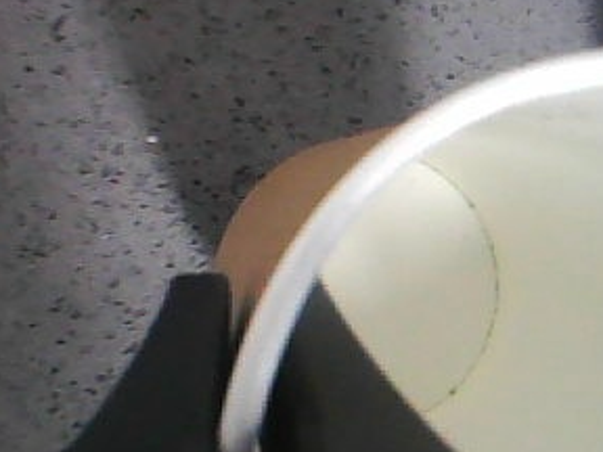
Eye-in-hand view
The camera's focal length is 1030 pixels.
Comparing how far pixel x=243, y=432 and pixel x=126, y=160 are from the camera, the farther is pixel x=126, y=160.
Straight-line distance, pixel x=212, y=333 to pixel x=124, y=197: 15.1 cm.
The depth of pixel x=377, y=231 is 20.3 cm.
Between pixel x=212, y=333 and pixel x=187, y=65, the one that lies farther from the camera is pixel x=187, y=65.
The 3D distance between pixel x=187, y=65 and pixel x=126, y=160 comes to 2.7 cm.
